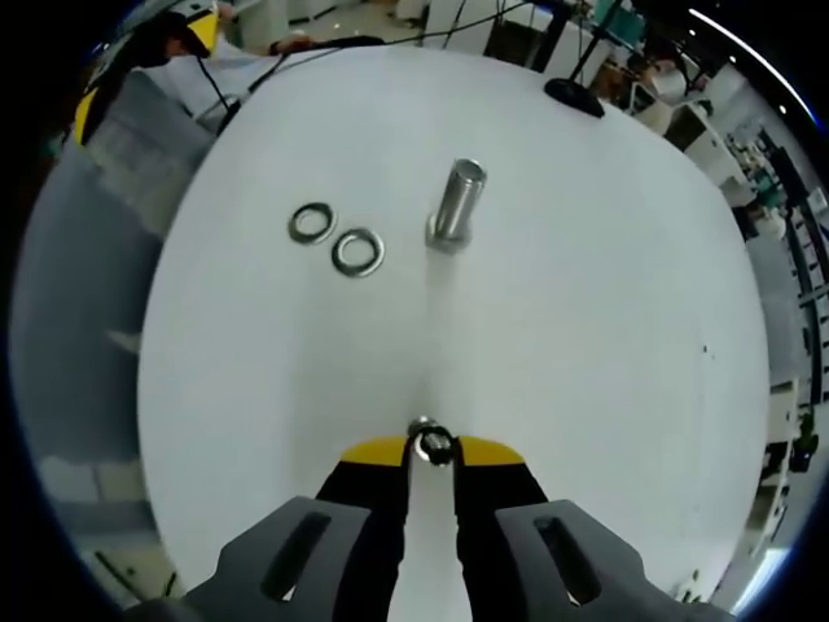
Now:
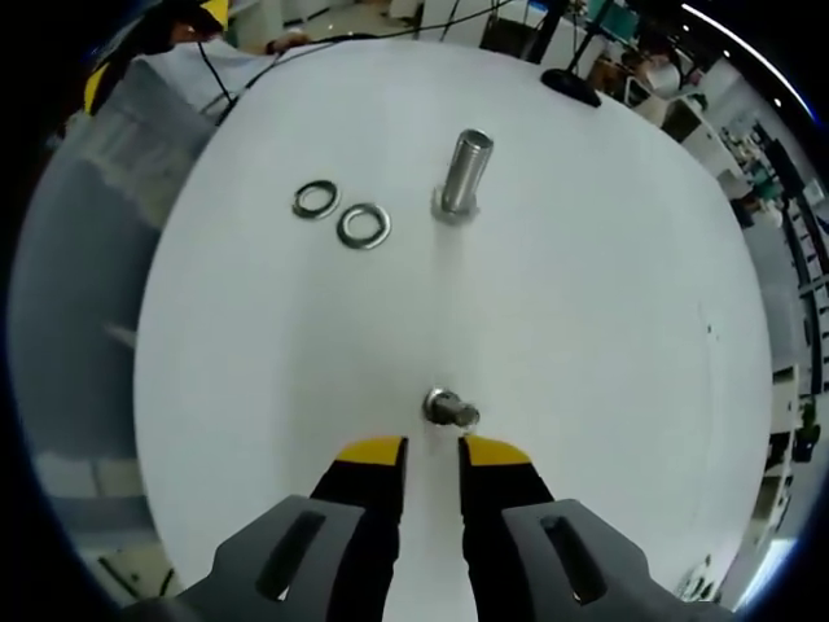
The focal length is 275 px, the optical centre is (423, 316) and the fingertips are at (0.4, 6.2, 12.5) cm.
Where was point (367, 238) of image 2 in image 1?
[362, 265]
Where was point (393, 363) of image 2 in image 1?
[385, 385]
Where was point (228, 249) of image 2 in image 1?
[227, 270]
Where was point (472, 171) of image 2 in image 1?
[465, 203]
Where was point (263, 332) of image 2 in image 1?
[262, 354]
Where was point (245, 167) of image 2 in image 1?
[243, 185]
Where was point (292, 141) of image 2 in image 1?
[289, 158]
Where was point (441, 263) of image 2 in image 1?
[434, 289]
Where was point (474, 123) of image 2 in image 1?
[471, 144]
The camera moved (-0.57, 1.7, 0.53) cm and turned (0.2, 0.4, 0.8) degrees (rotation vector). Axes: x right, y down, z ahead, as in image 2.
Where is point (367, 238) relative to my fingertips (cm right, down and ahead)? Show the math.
Match in image 1: (362, 265)
Lens distortion: small
With the camera's turn undone = (362, 265) rotated by (-0.2, -0.4, -0.8) degrees = (359, 267)
Parallax in y = 267 - 238 = 29 px
Pixels from centre = 267 - 316 = -49 px
Depth = (focal length * move down - pixels from centre * move ahead) / parallax = (275 * 1.7 - (-49) * 0.53) / 29 = (467.5 - (-25.97)) / 29 = 493.47 / 29 = 17.0 cm
Right of the camera ~ -3.6 cm
Down from the camera ~ -5.0 cm
Offset = (right, down, depth) - fingertips = (-3.6, -5.0, 17.0) - (0.4, 6.2, 12.5) = (-4.0, -11.2, 4.5) cm
Between the fingers? no
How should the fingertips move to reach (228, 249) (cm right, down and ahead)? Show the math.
Match in image 1: (227, 270)
Lens distortion: too large to triangulate
Depth ~ 15.4 cm
Right of the camera ~ -13.7 cm
Down from the camera ~ -4.7 cm
Offset = (right, down, depth) - fingertips = (-13.7, -4.7, 15.4) - (0.4, 6.2, 12.5) = (-14.1, -10.9, 2.9) cm
Between the fingers? no
